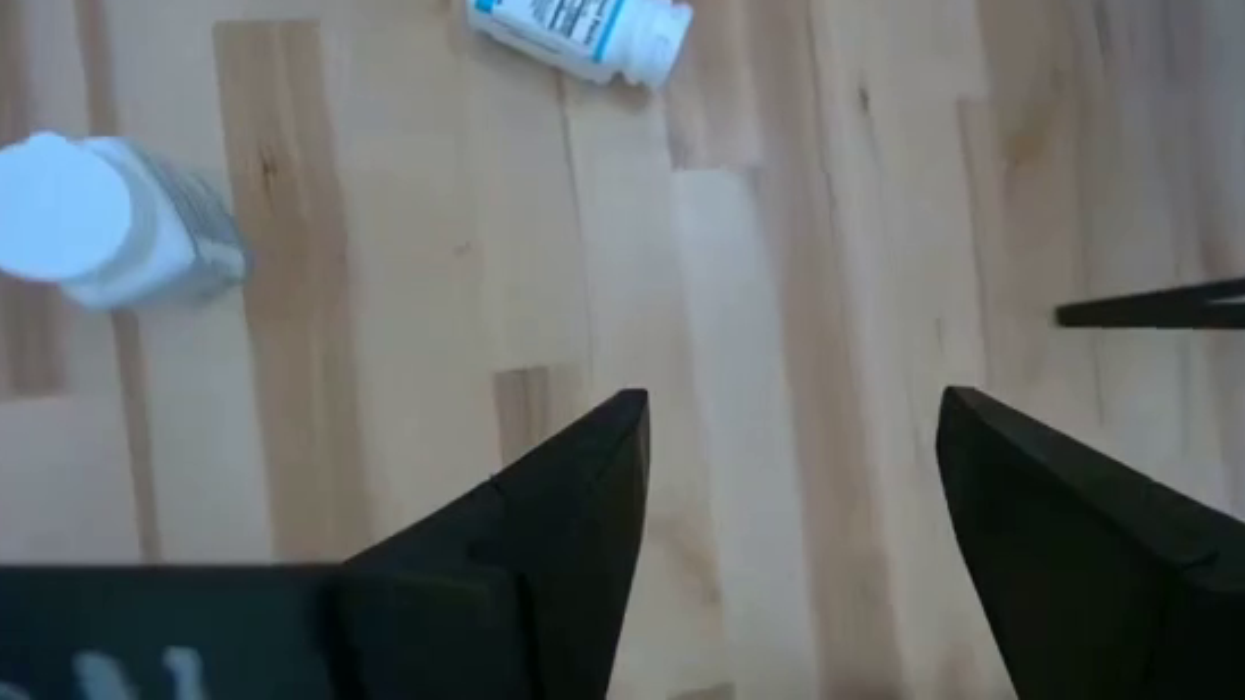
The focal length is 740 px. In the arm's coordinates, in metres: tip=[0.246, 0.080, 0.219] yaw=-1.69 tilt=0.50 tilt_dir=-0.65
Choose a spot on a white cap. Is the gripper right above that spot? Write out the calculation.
White cap: at (62, 192)
Spot straight below the gripper: (621, 369)
Gap right in the image ≈ -0.165 m
Gap up in the image ≈ 0.053 m
Image right, in the arm's axes = (cos(yaw), sin(yaw)) = (cos(-1.69), sin(-1.69)) = (-0.119, -0.993)
Image up, in the arm's axes = (-sin(yaw), cos(yaw)) = (0.993, -0.119)
Move = gap right × image right + gap up × image up = -0.165 × (-0.119, -0.993) + 0.053 × (0.993, -0.119) = (0.072, 0.158) m
Target = tip + move = (0.246, 0.080) + (0.072, 0.158) = (0.318, 0.238) m
Length of the move = √(0.072² + 0.158²) = 0.174 m
Lined up (within 0.02 m)? 0.174 ≥ 0.02, so no
